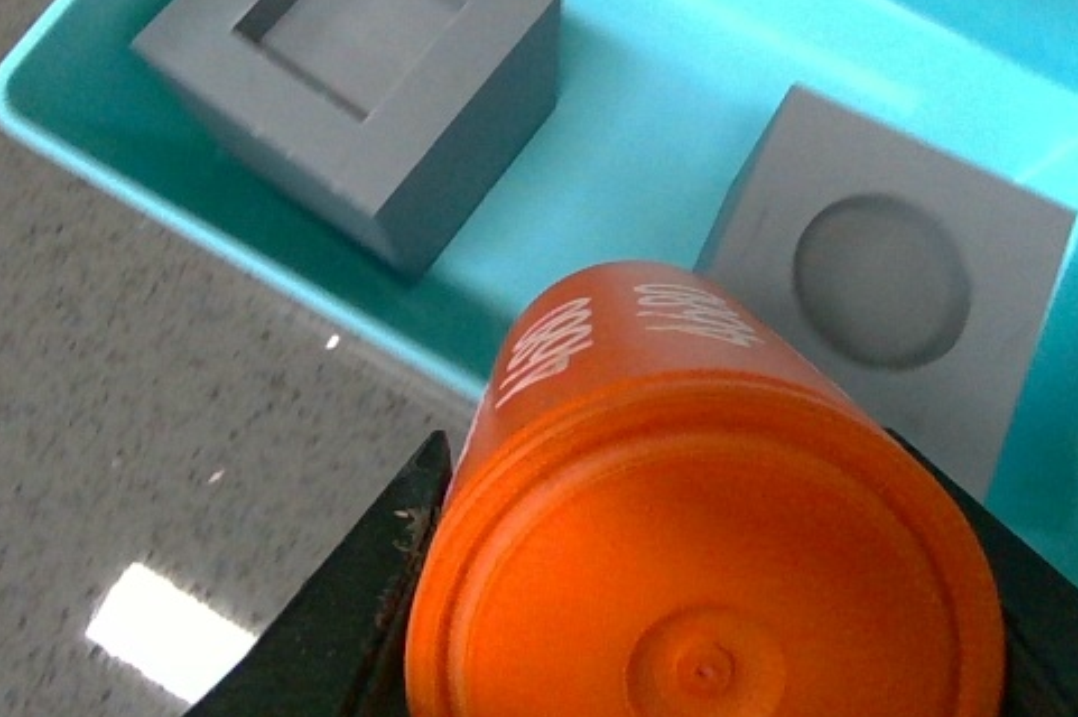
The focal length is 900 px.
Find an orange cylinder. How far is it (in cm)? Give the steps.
Pixel: (695, 576)
Edges: (442, 523), (967, 523)
Size in pixels = 967 - 442 = 525 px
Real size ≈ 3.9 cm
Depth = focal length · real size / size in pixels = 900 · 3.9 / 525 = 6.7 cm
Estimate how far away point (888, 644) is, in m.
0.07
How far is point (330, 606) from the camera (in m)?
0.07
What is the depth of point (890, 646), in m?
0.07
